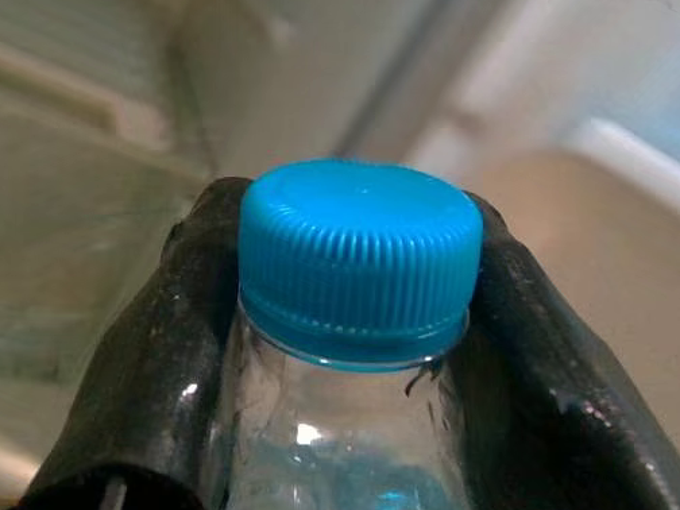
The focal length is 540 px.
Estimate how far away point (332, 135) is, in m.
0.243
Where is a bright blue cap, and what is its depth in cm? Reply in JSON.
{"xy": [359, 254], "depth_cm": 5.9}
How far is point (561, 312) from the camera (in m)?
0.063
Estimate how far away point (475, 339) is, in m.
0.067
